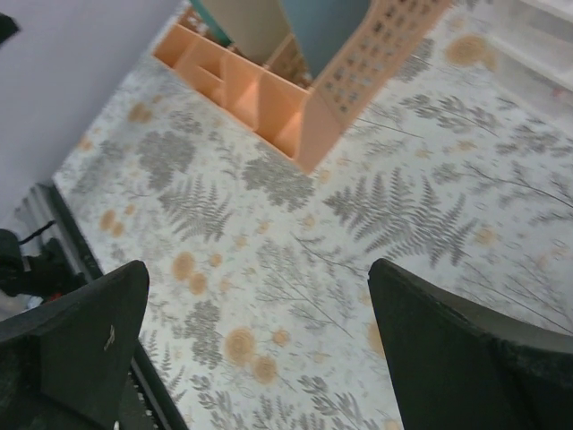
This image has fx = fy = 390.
how far away is the point at x=384, y=389 from the camera in this shot

roughly 351 millimeters

how far away is the point at x=175, y=315 from the camera in this shot

roughly 498 millimeters

how far away is the point at x=92, y=352 from the camera in this shot

roughly 96 millimeters

how far away is the point at x=1, y=77 from the camera in this shot

roughly 684 millimeters

how far away is the point at x=104, y=202 from the camera in this shot

roughly 670 millimeters

how far away is the point at x=207, y=278 from the camera in this shot

roughly 495 millimeters

